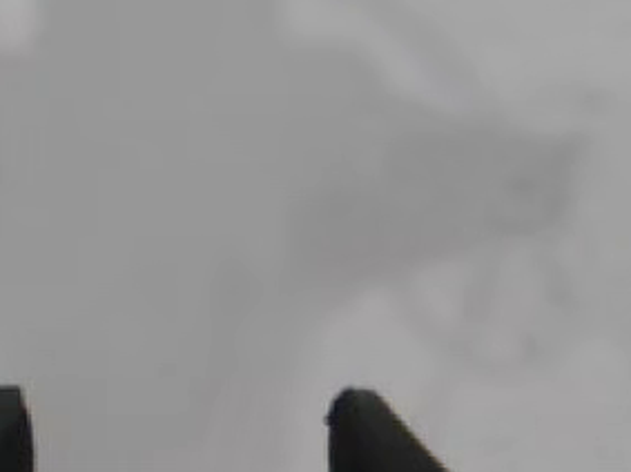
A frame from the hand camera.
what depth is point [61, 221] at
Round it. 23 centimeters
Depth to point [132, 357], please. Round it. 24 centimeters
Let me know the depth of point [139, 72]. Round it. 22 centimeters
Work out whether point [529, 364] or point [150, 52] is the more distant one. point [529, 364]
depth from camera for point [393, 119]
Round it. 23 centimeters
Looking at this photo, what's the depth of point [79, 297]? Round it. 24 centimeters
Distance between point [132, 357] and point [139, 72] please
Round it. 6 centimeters
